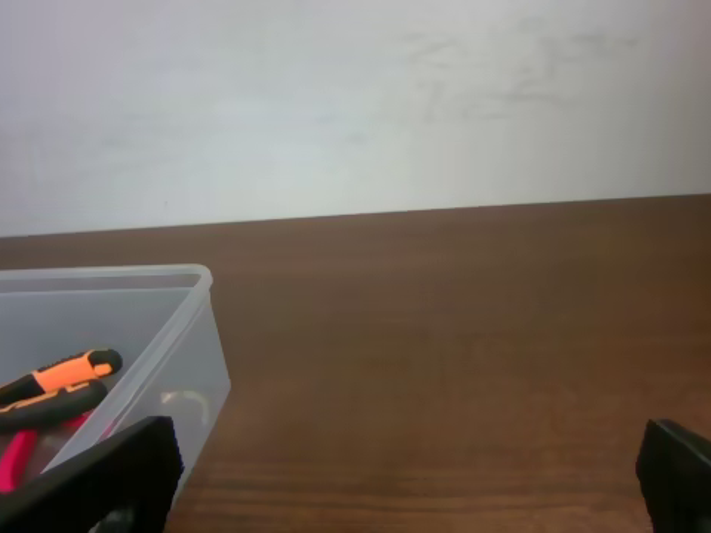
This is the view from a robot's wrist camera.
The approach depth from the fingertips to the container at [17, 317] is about 9.1 inches.
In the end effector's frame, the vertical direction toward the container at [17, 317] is down.
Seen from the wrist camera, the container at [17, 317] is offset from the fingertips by 11.4 inches to the left.
